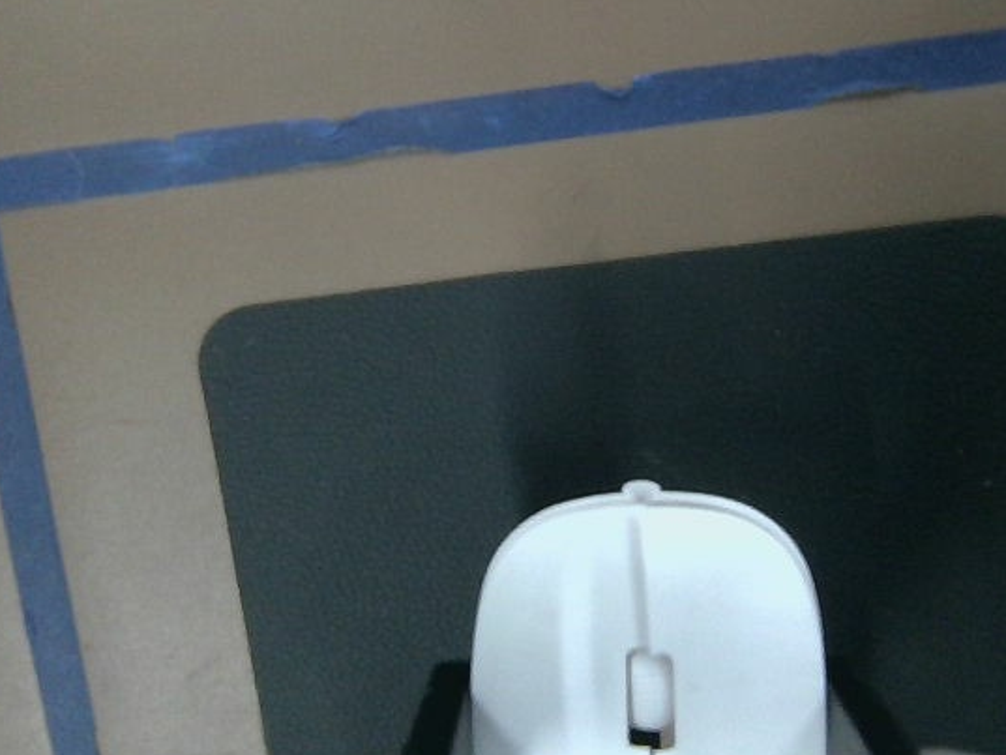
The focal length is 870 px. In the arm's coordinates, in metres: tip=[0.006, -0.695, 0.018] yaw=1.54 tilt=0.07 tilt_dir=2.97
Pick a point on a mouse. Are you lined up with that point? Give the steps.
Mouse: at (641, 671)
Where the gripper would land: (641, 703)
Error right in the image ~ -0.001 m
Error up in the image ~ 0.015 m
Image right, in the arm's axes = (cos(yaw), sin(yaw)) = (cos(1.54), sin(1.54)) = (0.031, 1.000)
Image up, in the arm's axes = (-sin(yaw), cos(yaw)) = (-1.000, 0.031)
Move = error right * image right + error up * image up = -0.001 * (0.031, 1.000) + 0.015 * (-1.000, 0.031) = (-0.015, -0.001) m
Target = tip + move = (0.006, -0.695) + (-0.015, -0.001) = (-0.009, -0.696) m
Length of the move = sqrt((-0.015)**2 + (-0.001)**2) = 0.015 m
Lined up (within 0.02 m)? 0.015 < 0.02, so yes
